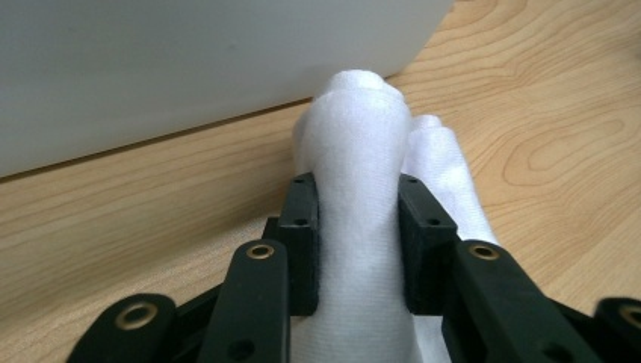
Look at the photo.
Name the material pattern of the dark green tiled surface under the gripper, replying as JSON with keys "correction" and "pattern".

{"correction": "The surface is not dark green or tiled; it is light tan.", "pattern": "wood grain"}

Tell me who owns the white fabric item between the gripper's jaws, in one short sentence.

I can't tell who owns it from the photo.

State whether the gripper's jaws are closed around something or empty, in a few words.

Closed around white fabric

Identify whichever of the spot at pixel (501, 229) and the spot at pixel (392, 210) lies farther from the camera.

spot at pixel (501, 229)

